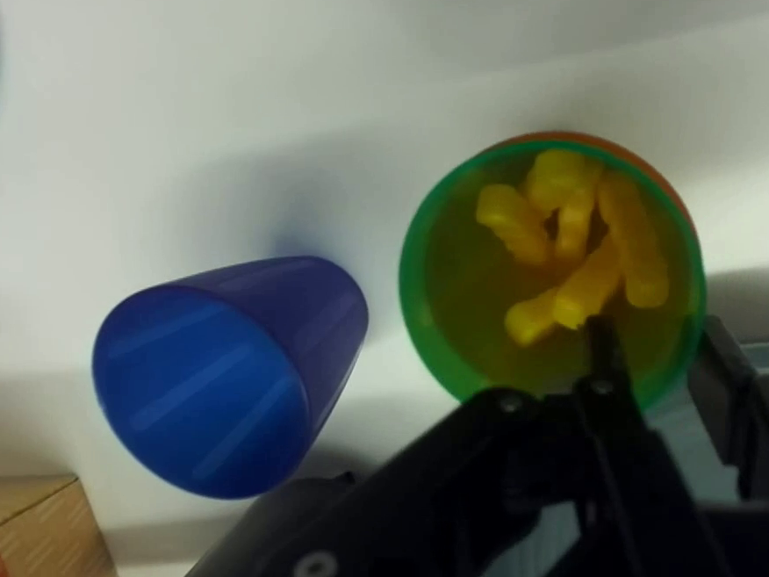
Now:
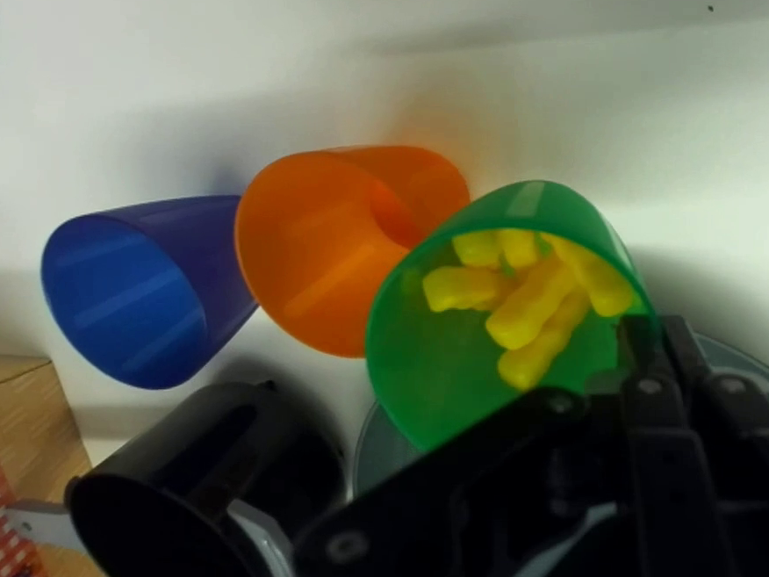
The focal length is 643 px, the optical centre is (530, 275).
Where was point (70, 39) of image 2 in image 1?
[104, 96]
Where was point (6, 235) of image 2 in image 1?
[24, 334]
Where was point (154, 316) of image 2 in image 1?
[221, 407]
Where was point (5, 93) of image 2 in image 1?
[25, 167]
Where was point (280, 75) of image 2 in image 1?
[357, 109]
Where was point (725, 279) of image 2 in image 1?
out of view
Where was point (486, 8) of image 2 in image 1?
[605, 3]
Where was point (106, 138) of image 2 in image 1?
[147, 205]
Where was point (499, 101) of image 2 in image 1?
[621, 109]
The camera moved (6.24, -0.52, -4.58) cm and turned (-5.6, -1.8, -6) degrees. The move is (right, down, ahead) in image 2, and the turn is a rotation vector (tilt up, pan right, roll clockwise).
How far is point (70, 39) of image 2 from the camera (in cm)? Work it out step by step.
Same point in image 1: (104, 96)
Lens distortion: small
Corrected for the turn = (104, 96) rotated by (5.6, 1.8, 6) degrees = (142, -13)
Disparity in x = 142 − 70 = 72 px
Pixels from centre = 142 − 530 = -388 px
Depth = (focal length × move right − pixels from centre × move ahead) ÷ disparity = (643 × 6.24 − (-388) × (-4.58)) ÷ 72 = (4012.32 − 1777.04) ÷ 72 = 2235.28 ÷ 72 = 31.0 cm
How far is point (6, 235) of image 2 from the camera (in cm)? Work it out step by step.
Same point in image 1: (24, 334)
Lens distortion: small
Corrected for the turn = (24, 334) rotated by (5.6, 1.8, 6) degrees = (56, 220)
Disparity in x = 56 − 6 = 50 px
Pixels from centre = 56 − 530 = -474 px
Depth = (focal length × move right − pixels from centre × move ahead) ÷ disparity = (643 × 6.24 − (-474) × (-4.58)) ÷ 50 = (4012.32 − 2170.92) ÷ 50 = 1841.4 ÷ 50 = 36.8 cm
